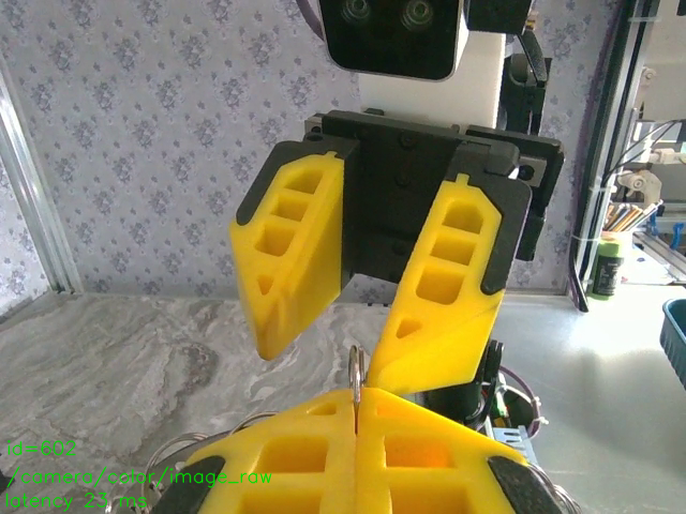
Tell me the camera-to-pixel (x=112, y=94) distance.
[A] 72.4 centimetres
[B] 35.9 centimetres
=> A
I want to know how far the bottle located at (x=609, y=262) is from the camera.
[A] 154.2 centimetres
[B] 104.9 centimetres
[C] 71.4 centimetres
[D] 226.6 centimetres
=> C
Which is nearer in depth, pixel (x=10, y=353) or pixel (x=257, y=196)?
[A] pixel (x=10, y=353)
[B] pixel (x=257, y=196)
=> B
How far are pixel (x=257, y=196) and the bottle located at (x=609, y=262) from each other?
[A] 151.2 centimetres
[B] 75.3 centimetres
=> B
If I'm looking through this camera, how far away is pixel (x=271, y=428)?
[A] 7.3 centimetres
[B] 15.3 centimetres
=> A
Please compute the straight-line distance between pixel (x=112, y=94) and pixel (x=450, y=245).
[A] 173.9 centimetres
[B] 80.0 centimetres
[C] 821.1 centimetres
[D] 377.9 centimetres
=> B
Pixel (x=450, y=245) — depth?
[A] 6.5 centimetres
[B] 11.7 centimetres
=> B
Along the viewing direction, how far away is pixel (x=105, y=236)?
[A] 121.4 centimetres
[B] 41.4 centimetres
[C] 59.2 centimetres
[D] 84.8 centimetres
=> D
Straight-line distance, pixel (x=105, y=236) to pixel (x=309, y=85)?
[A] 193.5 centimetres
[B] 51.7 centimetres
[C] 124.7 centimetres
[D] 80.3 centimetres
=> B
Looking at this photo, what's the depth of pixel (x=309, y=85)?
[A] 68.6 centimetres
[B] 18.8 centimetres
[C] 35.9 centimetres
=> A
